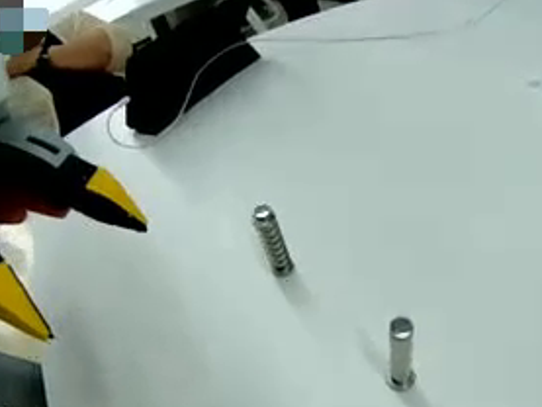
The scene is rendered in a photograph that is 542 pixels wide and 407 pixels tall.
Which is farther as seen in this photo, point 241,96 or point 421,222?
point 241,96

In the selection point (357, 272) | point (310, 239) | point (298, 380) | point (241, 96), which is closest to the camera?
point (298, 380)

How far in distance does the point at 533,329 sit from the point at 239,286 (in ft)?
0.666

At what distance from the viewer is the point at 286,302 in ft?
0.890

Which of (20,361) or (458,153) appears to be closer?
(20,361)

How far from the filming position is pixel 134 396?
0.246 m

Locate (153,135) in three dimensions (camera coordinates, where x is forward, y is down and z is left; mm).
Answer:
(532, -94, 155)

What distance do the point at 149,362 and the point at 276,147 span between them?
245 millimetres

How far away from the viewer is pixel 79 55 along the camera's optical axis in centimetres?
96.9

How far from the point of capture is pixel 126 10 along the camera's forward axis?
72.03 inches

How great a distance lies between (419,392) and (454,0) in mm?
788

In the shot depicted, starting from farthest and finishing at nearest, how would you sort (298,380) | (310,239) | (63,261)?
(63,261)
(310,239)
(298,380)

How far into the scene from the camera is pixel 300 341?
0.246 m

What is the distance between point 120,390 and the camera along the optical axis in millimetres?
252

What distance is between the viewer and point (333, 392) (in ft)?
0.703

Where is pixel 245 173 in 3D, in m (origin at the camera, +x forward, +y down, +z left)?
(0.400, -0.030, 0.025)

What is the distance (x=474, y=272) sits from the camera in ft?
0.814

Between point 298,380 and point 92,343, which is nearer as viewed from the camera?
point 298,380

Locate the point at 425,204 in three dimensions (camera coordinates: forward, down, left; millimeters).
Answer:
(306, -2, -119)

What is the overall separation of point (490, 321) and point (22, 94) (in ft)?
3.672

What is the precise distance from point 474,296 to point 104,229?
34.7 centimetres

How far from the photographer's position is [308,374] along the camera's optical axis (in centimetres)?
22.7

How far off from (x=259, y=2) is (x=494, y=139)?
2.137 m
